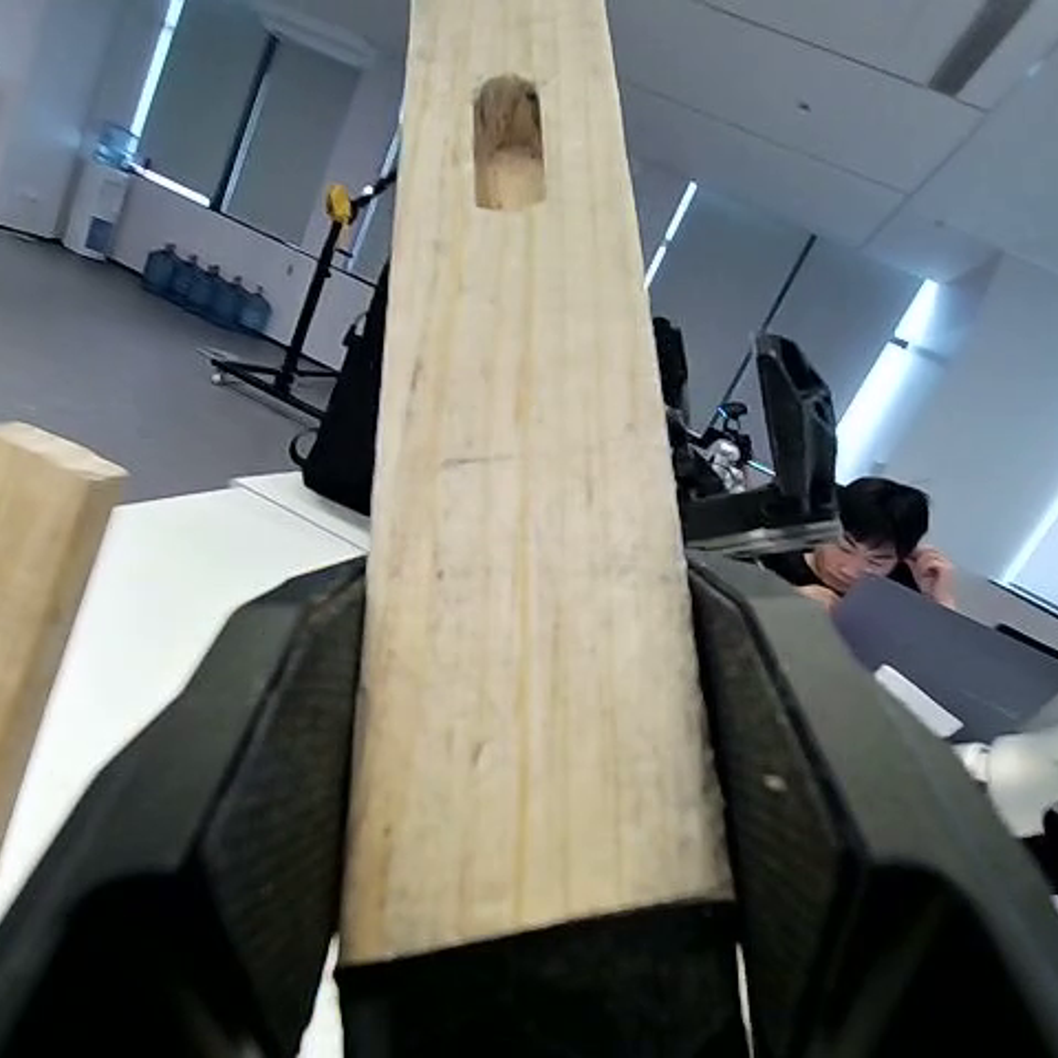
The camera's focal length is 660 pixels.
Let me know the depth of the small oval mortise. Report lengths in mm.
114
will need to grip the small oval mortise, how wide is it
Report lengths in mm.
12
